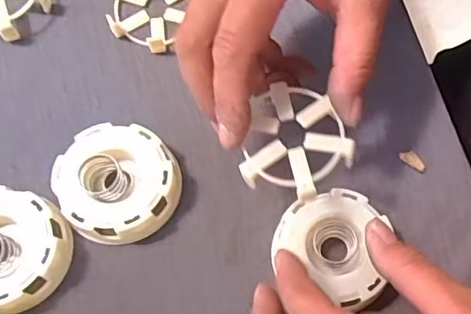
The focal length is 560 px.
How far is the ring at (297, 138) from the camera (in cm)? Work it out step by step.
Edges: (242, 150), (355, 150)
Real size ≈ 5.7 cm
Size in the image = 355 - 242 = 113 px
Depth = focal length · real size / size in the image = 560 · 5.7 / 113 = 28.2 cm
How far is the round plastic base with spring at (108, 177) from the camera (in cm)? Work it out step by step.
Edges: (50, 184), (182, 184)
Real size ≈ 7.4 cm
Size in the image = 182 - 50 = 132 px
Depth = focal length · real size / size in the image = 560 · 7.4 / 132 = 31.4 cm
